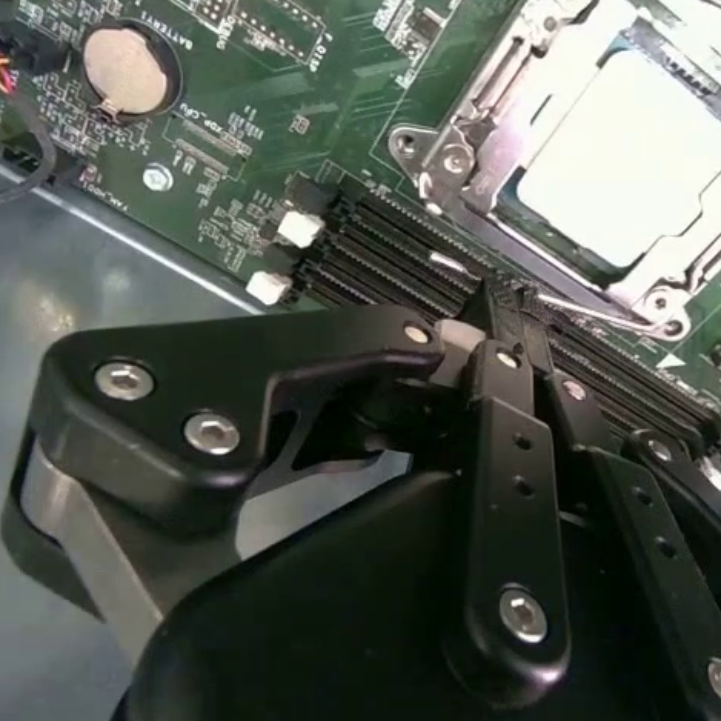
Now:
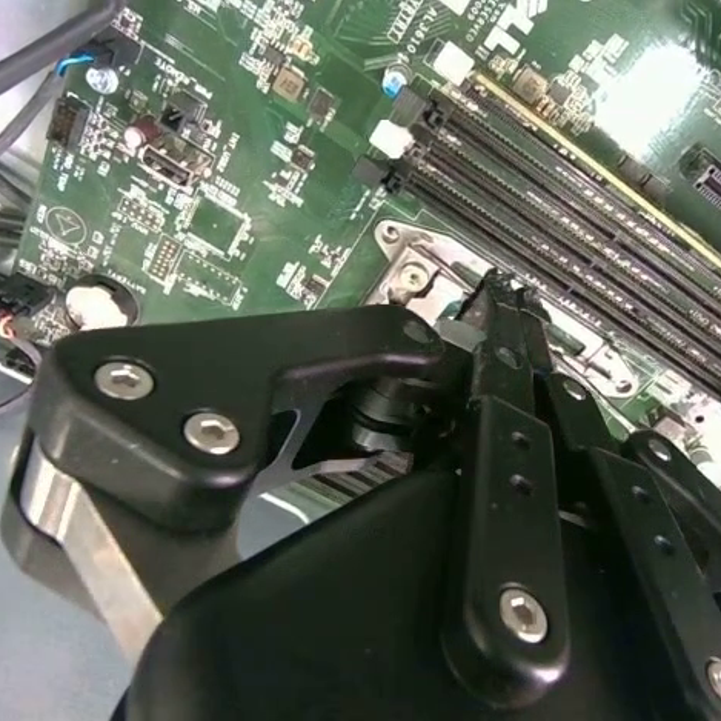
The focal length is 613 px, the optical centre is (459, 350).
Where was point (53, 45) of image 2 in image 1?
out of view
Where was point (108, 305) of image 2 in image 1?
[142, 57]
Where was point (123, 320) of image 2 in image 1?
[161, 90]
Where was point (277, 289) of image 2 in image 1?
[371, 35]
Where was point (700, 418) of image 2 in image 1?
out of view
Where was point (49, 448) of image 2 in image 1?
on the gripper
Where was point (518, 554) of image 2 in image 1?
on the gripper
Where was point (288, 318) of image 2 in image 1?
on the gripper
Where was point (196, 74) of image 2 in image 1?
out of view
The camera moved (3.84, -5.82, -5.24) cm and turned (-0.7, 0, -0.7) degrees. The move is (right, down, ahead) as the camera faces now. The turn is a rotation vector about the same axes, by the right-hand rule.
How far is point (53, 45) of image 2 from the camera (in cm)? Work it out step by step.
In image 1: out of view, so can't triangulate
Estimated depth ≈ 13.4 cm
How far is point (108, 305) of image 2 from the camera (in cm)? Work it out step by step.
In image 1: (142, 57)
Lens distortion: small
With the camera's turn undone = (142, 57) rotated by (0.7, 0, 0.7) degrees = (144, 44)
Disparity in y = 44 − 305 = -261 px
Pixels from centre = 44 − 350 = -306 px
Depth = (focal length × move down − pixels from centre × move ahead) / disparity = (613 × (-5.82) − (-306) × (-5.24)) / (-261) = (-3567.66 − 1603.44) / (-261) = -5171.1 / (-261) = 19.8 cm
